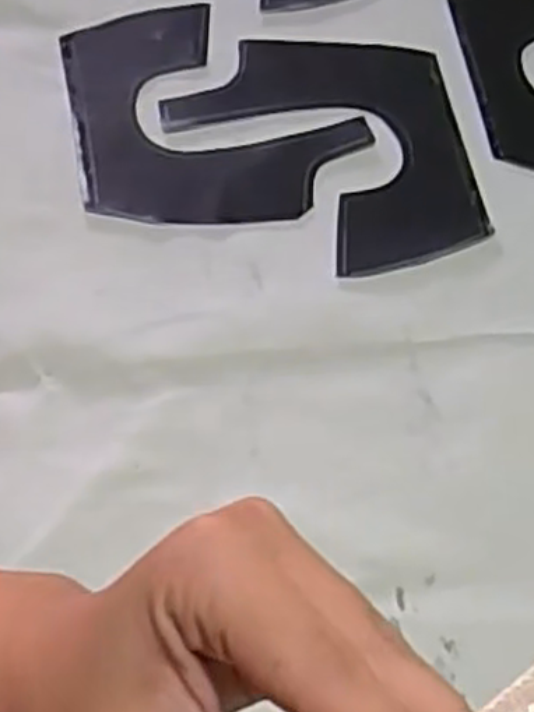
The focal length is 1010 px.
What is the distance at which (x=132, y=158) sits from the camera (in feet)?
1.962

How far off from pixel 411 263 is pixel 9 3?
1.055ft

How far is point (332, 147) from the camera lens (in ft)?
2.003

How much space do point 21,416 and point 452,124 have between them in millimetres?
314

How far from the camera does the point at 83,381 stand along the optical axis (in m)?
0.531

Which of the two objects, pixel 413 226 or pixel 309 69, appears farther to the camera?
pixel 309 69

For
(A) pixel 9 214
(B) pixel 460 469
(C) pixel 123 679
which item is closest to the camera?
(C) pixel 123 679

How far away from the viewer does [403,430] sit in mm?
521

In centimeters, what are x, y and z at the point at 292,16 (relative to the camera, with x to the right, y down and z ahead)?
(1.7, -23.2, 66.5)

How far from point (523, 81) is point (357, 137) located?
126 mm

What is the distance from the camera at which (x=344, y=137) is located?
615 millimetres

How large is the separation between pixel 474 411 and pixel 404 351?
0.049 metres

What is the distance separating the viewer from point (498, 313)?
1.822 ft

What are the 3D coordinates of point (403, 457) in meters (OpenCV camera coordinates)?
(0.069, 0.050, 0.513)

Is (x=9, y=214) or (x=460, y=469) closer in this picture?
(x=460, y=469)

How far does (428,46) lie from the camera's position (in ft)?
2.123

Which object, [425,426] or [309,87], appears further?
[309,87]

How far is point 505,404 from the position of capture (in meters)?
0.529

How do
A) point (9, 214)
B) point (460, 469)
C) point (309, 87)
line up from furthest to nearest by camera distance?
point (309, 87), point (9, 214), point (460, 469)

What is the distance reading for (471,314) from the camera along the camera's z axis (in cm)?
55.5

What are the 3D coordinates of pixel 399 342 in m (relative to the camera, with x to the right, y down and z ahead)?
(0.072, -0.007, 0.546)

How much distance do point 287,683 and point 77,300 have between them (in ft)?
1.248

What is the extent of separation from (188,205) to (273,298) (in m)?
0.079
